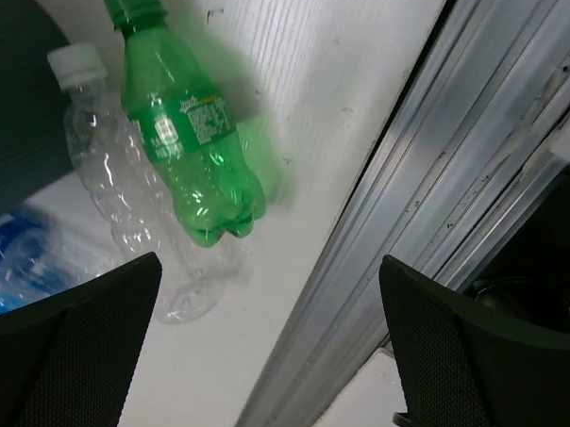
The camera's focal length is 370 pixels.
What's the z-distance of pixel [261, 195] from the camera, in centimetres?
approximately 26.2 cm
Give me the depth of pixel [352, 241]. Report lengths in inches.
approximately 11.1 in
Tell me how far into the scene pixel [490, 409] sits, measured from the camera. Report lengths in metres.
approximately 0.069 m
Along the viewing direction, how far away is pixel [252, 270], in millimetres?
approximately 325 mm
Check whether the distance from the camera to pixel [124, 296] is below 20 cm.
yes
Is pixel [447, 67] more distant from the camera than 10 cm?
yes
